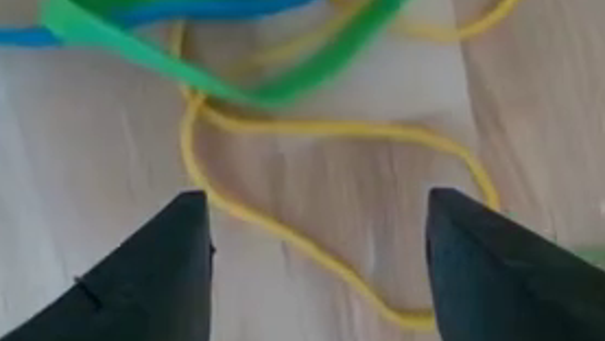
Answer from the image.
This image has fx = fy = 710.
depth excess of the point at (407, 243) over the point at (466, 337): 2 inches.
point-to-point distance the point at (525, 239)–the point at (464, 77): 2 inches.
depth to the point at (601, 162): 6 inches.
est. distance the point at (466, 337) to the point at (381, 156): 2 inches.
